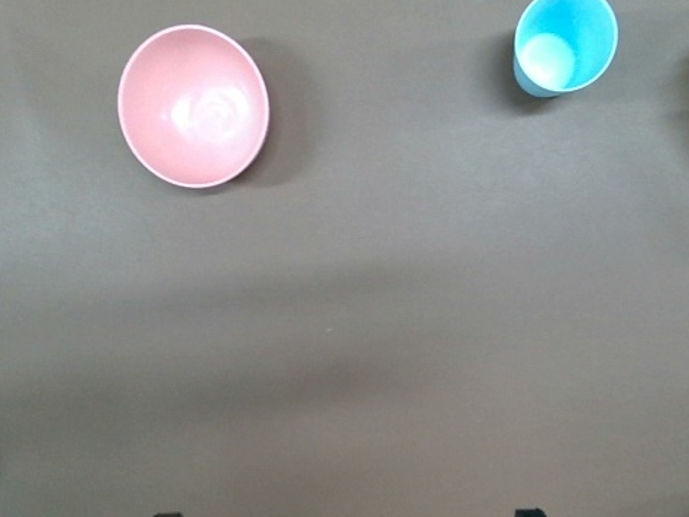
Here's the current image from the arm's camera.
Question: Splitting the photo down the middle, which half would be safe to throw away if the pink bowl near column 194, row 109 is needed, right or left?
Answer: Right.

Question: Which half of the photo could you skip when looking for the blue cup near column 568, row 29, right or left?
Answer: Left.

